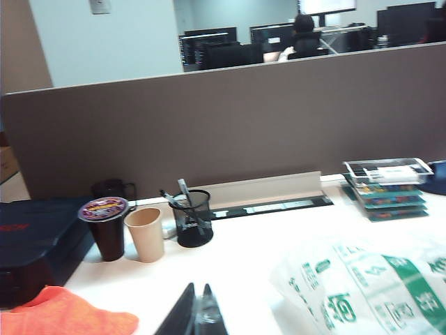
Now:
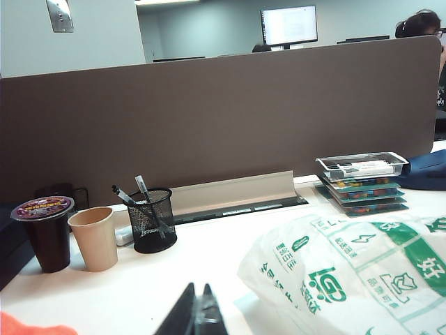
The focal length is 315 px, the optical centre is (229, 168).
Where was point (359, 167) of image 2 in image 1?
[385, 174]
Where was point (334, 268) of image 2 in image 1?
[348, 294]
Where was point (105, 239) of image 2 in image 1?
[155, 237]
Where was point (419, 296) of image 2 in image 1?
[414, 323]
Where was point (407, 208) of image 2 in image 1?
[427, 215]
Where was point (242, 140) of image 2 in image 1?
[274, 142]
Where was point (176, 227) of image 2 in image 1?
[213, 222]
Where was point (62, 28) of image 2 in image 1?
[100, 10]
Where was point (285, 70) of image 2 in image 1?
[317, 76]
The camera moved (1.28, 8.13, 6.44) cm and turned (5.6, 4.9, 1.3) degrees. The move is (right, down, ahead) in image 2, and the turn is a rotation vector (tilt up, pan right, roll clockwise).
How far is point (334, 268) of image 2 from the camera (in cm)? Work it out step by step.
Match in image 1: (348, 294)
Lens distortion: small
Without the rotation = (348, 294) rotated by (-5.6, -4.9, -1.3) degrees = (326, 324)
Disparity in y = 324 − 268 = 56 px
Pixels from centre = 324 − 168 = 156 px
Depth = (focal length × move down − pixels from centre × move ahead) / disparity = (315 × 8.13 − 156 × 6.44) / 56 = (2560.95 − 1004.64) / 56 = 1556.31 / 56 = 27.8 cm
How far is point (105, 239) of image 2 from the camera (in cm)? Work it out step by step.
Match in image 1: (155, 237)
Lens distortion: small
Without the rotation = (155, 237) rotated by (-5.6, -4.9, -1.3) degrees = (125, 274)
Disparity in y = 274 − 239 = 35 px
Pixels from centre = 274 − 168 = 106 px
Depth = (focal length × move down − pixels from centre × move ahead) / disparity = (315 × 8.13 − 106 × 6.44) / 35 = (2560.95 − 682.64) / 35 = 1878.31 / 35 = 53.7 cm
